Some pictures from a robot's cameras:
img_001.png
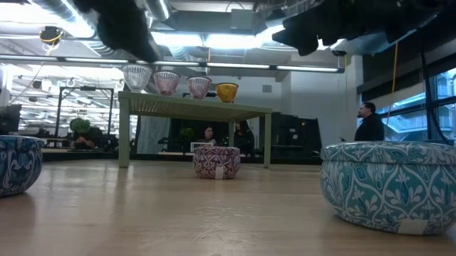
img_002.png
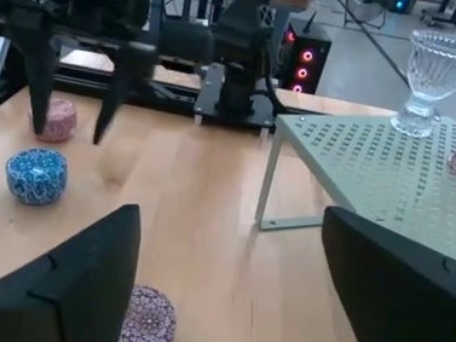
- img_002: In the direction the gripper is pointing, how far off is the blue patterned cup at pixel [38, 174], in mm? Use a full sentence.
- The fingertips would draw level with the blue patterned cup at pixel [38, 174] after a forward move of 277 mm.
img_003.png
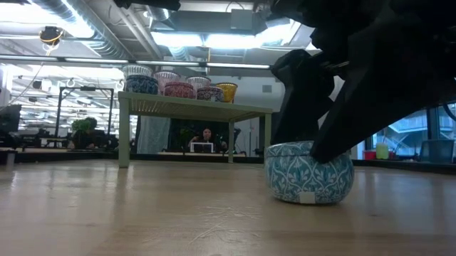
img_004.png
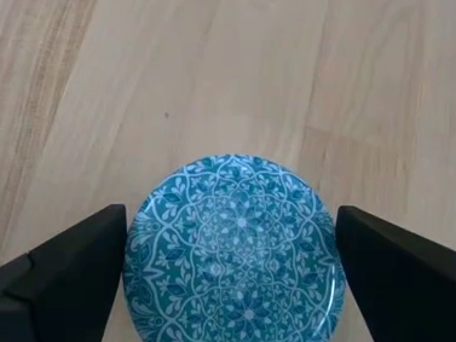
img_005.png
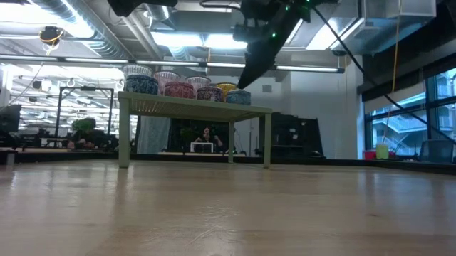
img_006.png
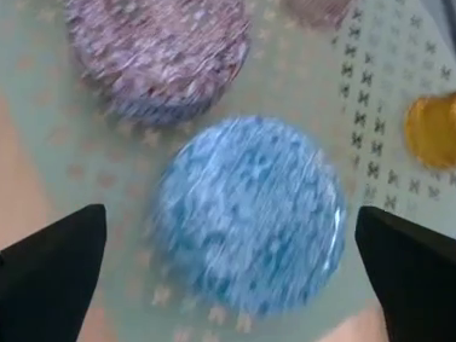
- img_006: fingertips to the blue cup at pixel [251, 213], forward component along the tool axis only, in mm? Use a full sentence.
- Ignoring sideways offset, the blue cup at pixel [251, 213] is ahead of the fingertips along the approach axis by 7 mm.
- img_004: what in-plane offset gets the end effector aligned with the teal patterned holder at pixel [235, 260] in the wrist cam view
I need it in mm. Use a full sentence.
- You point straight at the teal patterned holder at pixel [235, 260] after moving 1 mm left and 4 mm down.
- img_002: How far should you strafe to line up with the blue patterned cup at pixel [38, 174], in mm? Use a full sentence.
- The side-to-side move that centers the gripper on the blue patterned cup at pixel [38, 174] is 178 mm left.
